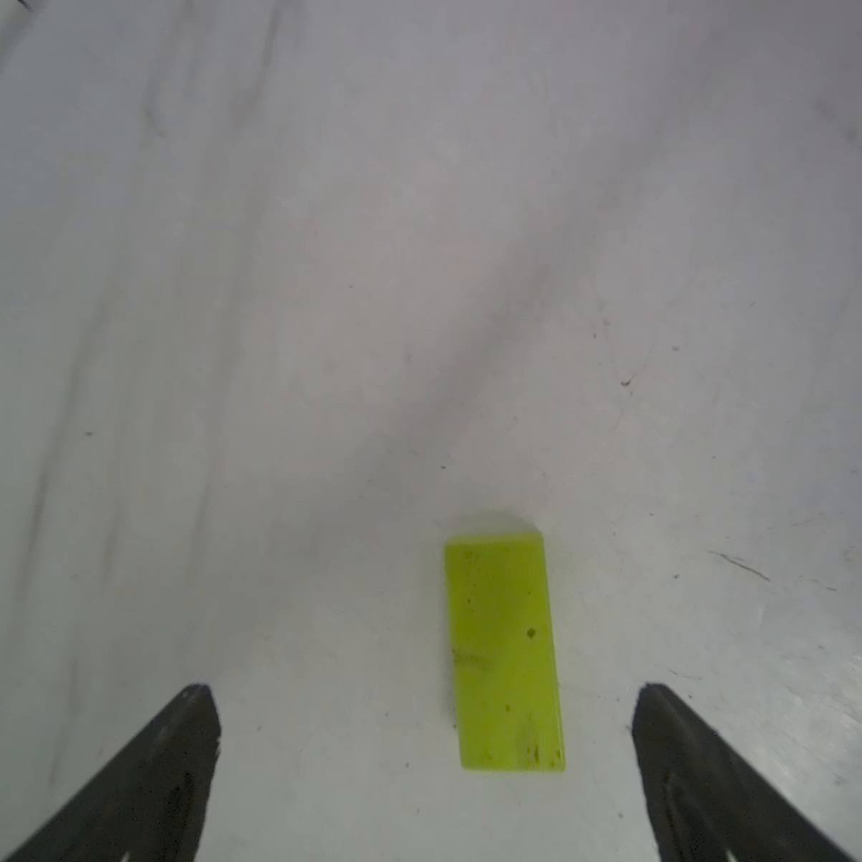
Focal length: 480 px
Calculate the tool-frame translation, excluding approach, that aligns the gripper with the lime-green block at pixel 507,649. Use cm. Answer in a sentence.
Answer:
Shift 2.6 cm to the right and 2.3 cm down.
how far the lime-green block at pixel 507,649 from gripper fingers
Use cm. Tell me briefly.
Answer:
4.7 cm, roughly.
